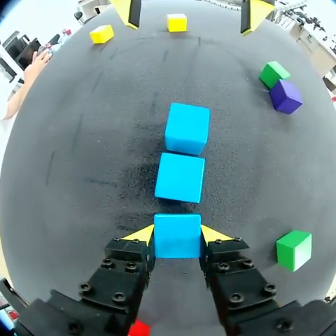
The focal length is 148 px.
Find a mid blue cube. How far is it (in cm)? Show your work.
Location: (180, 179)
Opposite edges: (158, 174), (202, 181)
Size in the image = sqrt((202 - 158)**2 + (181 - 174)**2) = 45 px
Real size ~ 3.0 cm
Depth = focal length * real size / size in the image = 148 * 3.0 / 45 = 9.9 cm
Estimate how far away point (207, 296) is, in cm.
10.5
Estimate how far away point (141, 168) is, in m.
0.127
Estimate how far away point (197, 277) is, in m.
0.110
